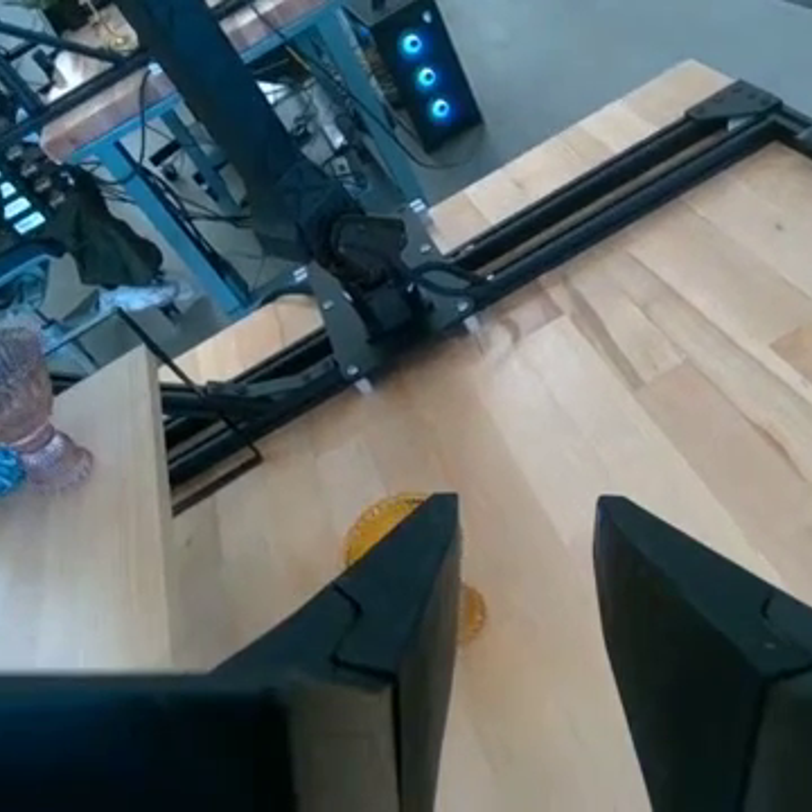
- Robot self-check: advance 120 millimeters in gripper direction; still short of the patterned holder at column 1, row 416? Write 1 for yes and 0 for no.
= 1
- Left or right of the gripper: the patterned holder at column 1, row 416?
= left
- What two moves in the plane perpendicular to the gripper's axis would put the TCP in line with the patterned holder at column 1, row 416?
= left: 273 millimeters, down: 95 millimeters
